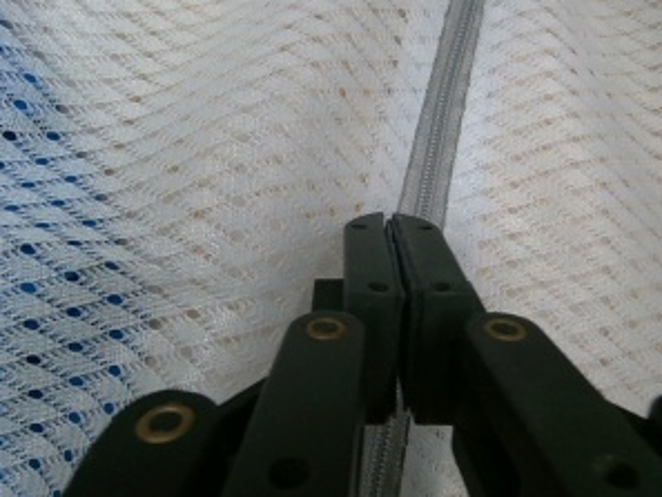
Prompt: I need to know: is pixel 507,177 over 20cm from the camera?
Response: No.

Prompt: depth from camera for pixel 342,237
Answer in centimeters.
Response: 10.8cm or so.

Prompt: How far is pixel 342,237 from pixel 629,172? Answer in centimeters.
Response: 7.8cm

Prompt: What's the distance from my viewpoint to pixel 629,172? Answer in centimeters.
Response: I'd say 12.1cm.

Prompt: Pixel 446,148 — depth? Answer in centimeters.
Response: Looks like 11.1cm.

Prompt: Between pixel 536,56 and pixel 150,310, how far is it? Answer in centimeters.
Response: About 10.6cm, straight-line.

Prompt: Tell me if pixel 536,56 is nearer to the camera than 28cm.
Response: Yes.

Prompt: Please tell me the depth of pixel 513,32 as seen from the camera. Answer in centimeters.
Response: 11.7cm.

